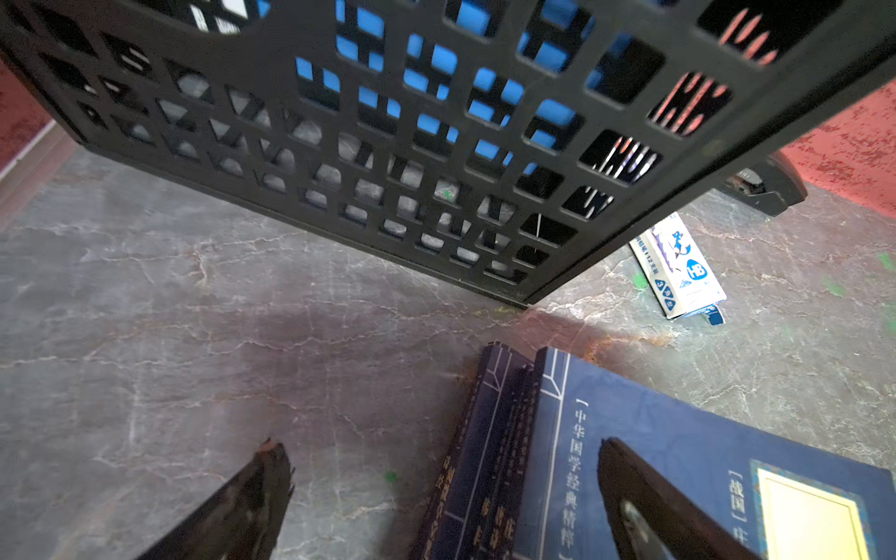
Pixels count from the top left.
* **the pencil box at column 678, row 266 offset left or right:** 17.6 cm right
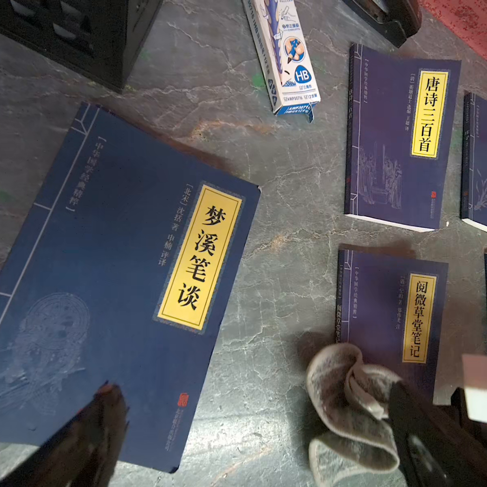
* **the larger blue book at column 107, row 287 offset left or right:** 9.5 cm left
